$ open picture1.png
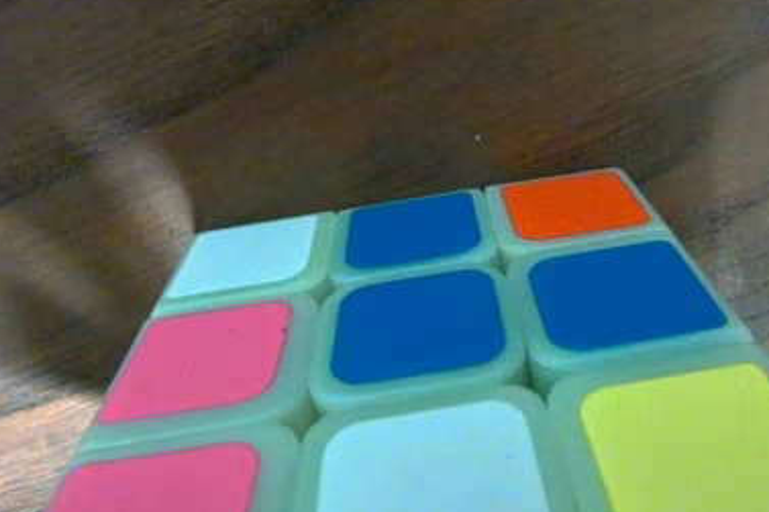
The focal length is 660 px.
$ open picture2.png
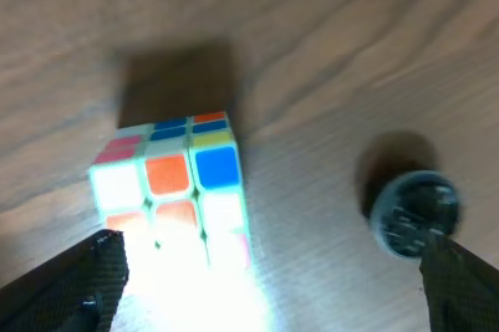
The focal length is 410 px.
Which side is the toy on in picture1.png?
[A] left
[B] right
[B] right
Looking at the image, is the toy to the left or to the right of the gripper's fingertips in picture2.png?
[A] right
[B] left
[B] left
